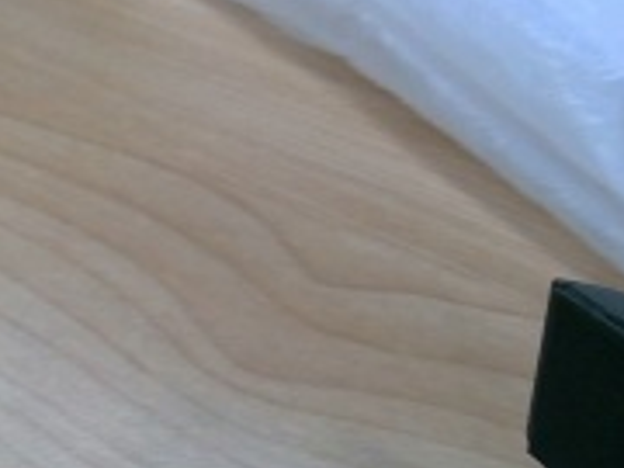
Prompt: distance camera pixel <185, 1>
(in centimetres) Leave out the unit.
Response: 21.4

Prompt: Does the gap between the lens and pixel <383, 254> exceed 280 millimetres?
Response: No.

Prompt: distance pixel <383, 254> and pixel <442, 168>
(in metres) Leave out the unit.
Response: 0.030

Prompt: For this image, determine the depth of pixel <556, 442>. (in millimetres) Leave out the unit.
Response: 99

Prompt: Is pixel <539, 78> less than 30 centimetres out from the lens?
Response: Yes.

